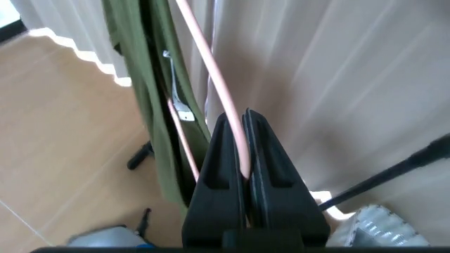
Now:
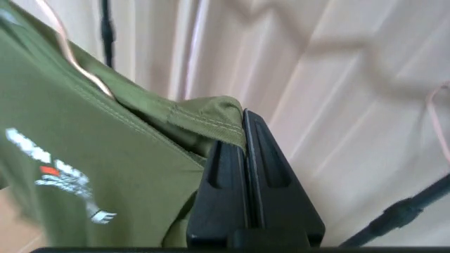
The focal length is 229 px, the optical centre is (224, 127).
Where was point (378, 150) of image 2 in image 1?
[427, 81]
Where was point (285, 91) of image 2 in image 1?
[323, 19]
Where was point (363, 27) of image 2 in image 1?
out of view
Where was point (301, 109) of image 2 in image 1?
[340, 40]
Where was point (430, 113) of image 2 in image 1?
out of view
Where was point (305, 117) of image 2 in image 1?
[344, 48]
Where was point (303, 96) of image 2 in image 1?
[344, 25]
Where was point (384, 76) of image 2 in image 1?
out of view
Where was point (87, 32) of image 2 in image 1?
out of view
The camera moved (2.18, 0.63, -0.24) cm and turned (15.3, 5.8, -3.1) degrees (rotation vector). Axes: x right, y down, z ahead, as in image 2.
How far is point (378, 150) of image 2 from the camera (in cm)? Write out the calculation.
Match in image 1: (427, 81)
Lens distortion: small
Without the rotation = (427, 81) rotated by (-15.3, -5.8, 3.1) degrees = (387, 153)
Disparity in x = 387 − 378 = 9 px, too small to triangulate
Estimated depth ≈ 53.6 cm
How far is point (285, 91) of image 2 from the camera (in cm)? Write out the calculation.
Match in image 1: (323, 19)
Lens distortion: small
Without the rotation = (323, 19) rotated by (-15.3, -5.8, 3.1) degrees = (293, 93)
Disparity in x = 293 − 285 = 8 px, too small to triangulate
Estimated depth ≈ 57.7 cm
